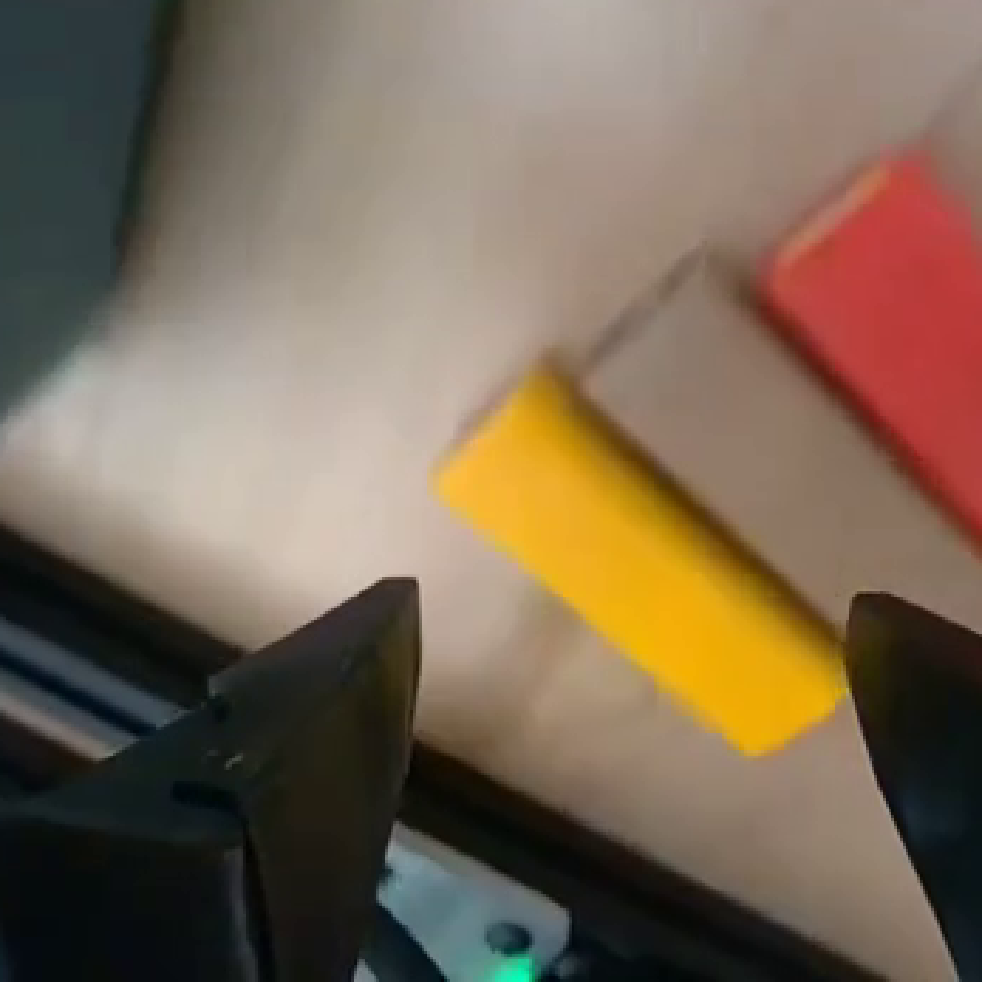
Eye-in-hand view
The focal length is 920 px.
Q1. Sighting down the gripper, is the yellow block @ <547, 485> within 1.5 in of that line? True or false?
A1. True

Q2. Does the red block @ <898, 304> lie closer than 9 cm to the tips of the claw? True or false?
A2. True

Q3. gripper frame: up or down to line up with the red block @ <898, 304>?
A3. Up

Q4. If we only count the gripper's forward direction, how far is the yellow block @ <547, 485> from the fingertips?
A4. 3.7 cm

